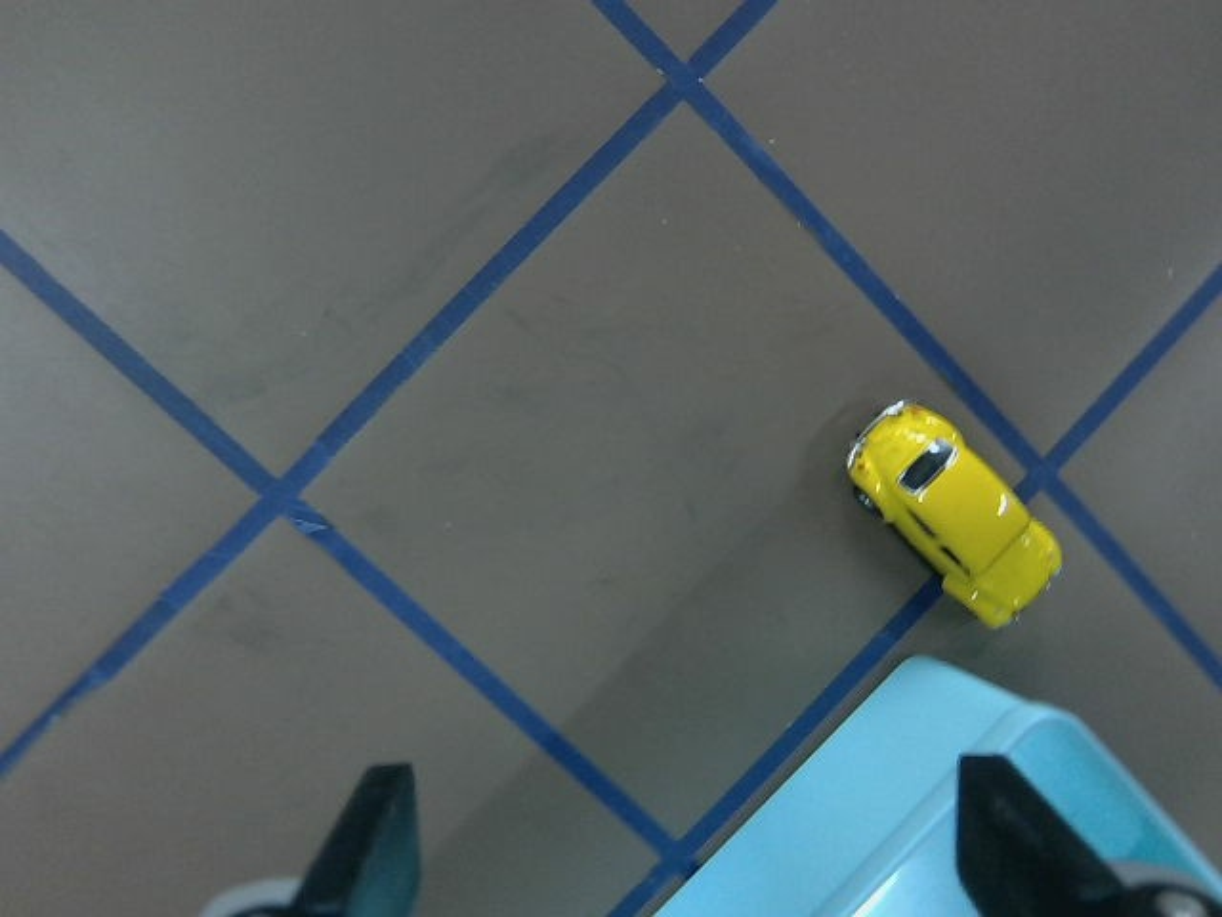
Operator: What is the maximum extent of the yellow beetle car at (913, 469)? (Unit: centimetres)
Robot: about 10 cm
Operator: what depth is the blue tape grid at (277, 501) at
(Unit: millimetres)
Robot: about 364 mm
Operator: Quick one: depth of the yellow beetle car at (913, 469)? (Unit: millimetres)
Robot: about 364 mm
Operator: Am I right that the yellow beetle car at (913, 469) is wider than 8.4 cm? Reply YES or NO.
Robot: NO
